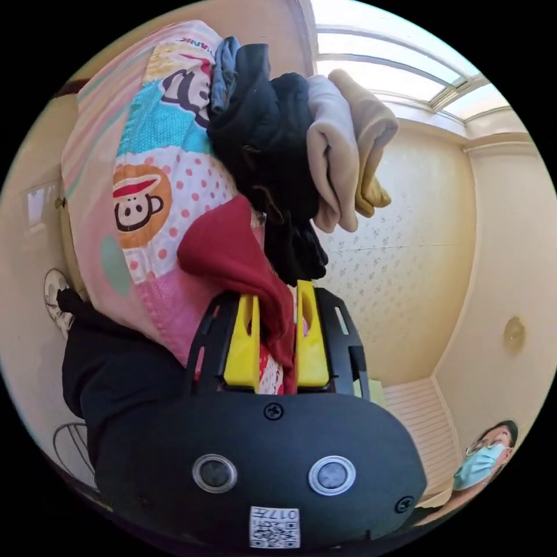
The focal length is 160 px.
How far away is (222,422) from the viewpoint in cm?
4.1

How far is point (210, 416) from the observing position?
4.2 centimetres

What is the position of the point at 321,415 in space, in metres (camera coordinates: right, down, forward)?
(0.014, 0.045, 0.044)

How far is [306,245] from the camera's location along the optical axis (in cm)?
40.8

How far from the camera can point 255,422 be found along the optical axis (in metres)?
0.042

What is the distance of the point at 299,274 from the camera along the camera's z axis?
441mm

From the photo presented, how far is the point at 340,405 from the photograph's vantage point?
0.153 feet

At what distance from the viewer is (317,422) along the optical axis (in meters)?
0.042

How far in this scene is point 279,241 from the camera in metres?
0.350

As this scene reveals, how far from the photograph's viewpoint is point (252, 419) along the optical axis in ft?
0.141
